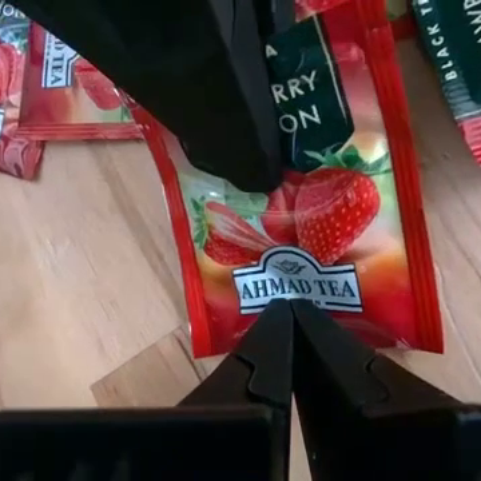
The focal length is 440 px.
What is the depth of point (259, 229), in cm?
10.3
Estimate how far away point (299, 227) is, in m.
0.100
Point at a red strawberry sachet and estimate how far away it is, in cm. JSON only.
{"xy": [319, 241], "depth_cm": 9.9}
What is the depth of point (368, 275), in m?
0.097
